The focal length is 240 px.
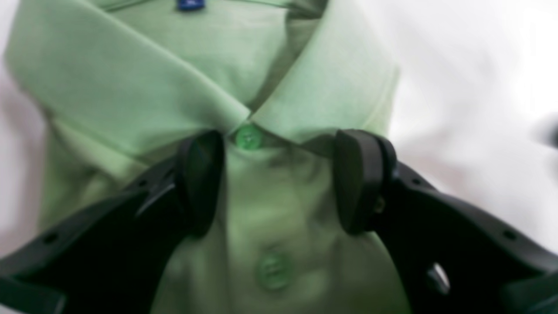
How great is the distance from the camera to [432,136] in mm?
141

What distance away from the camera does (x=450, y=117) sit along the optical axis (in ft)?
0.471

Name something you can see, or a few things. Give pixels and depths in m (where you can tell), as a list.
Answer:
- shirt (144, 87)
- blue label (190, 4)
- green button (249, 136): 0.105 m

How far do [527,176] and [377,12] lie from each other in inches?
5.34

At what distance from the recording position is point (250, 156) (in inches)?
4.13

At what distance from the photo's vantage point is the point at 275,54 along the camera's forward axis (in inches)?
4.44

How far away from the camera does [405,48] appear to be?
0.150 m

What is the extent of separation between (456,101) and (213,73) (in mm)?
144

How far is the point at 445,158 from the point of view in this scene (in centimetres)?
13.7

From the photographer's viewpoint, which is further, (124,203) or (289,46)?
(289,46)

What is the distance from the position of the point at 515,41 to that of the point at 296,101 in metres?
0.163

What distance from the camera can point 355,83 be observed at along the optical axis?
11.6cm

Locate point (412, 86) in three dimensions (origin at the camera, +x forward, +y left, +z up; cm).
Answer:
(14.7, -8.0, 4.6)

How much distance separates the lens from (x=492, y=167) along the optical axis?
0.452 feet

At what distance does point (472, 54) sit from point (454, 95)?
0.031 m

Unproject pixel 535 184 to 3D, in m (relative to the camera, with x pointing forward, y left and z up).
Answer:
(0.139, -0.151, -0.015)

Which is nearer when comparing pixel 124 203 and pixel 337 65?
pixel 124 203

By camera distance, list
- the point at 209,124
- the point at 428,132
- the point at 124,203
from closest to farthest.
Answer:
the point at 124,203 → the point at 209,124 → the point at 428,132
